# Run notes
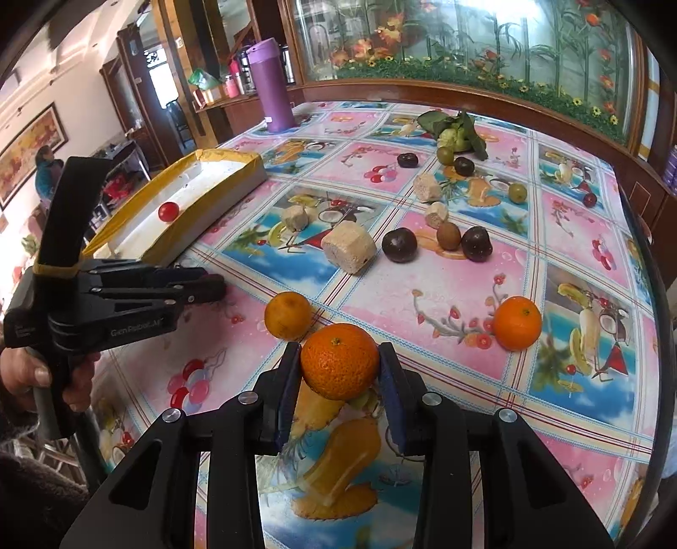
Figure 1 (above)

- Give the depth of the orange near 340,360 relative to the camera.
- 0.101 m
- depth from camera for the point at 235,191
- 0.288 m
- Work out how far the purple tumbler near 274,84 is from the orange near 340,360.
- 0.554 m
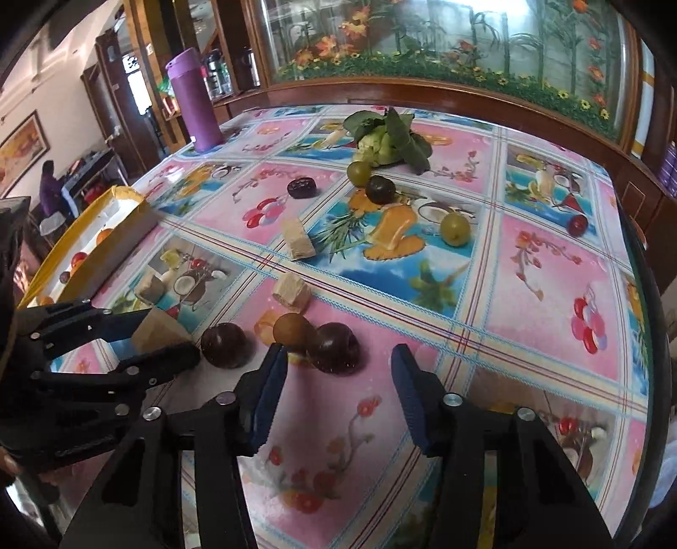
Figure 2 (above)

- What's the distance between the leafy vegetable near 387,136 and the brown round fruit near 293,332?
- 0.219 m
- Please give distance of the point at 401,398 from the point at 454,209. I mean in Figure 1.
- 0.219 m
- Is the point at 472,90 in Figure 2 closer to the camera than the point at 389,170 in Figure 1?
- no
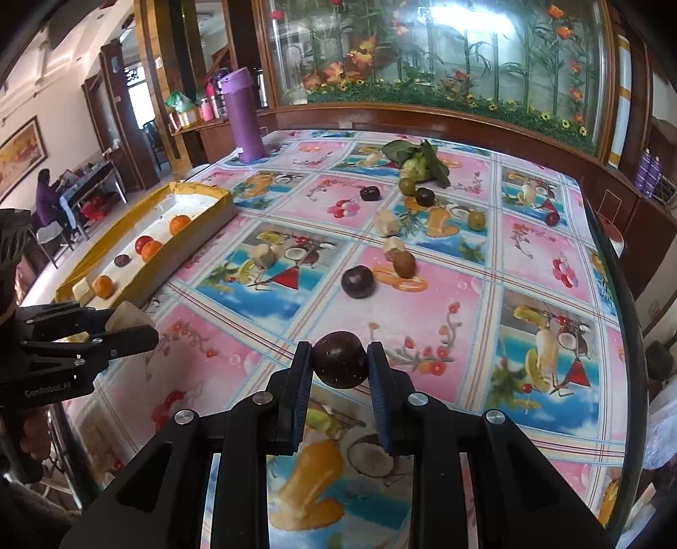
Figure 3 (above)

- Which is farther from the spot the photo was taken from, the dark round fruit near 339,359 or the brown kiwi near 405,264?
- the brown kiwi
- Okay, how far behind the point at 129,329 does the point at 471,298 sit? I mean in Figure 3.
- 0.080 m
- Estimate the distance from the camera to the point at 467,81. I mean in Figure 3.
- 0.805 m
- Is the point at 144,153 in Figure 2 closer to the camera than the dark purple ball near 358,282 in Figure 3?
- no
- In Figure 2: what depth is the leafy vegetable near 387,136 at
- 0.235 m
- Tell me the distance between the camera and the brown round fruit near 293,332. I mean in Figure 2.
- 0.130 m
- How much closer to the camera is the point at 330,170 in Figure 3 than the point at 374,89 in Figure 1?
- 0.613 m
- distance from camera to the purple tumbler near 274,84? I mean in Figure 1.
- 0.413 m
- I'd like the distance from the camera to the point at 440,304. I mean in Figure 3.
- 0.210 m
